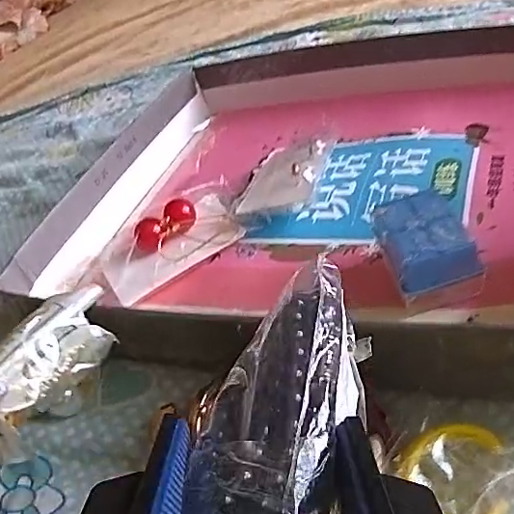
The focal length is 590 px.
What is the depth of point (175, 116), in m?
0.39
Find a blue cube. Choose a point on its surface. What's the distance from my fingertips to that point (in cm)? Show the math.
Where the fingertips would meet: pixel (266, 451), depth: about 12.9 cm
Blue cube: pixel (423, 239), depth: about 20.8 cm
Forward = object depth - fingertip depth = 20.8 - 12.9 = 7.9 cm
Right of the fingertips: about 5.7 cm
Down from the fingertips: about -5.4 cm
Distance = sqrt(forward^2 + right^2 + down^2) = sqrt(7.9^2 + 5.7^2 + (-5.4)^2) = 11.1 cm
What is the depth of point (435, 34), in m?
0.32
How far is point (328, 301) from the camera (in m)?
0.14
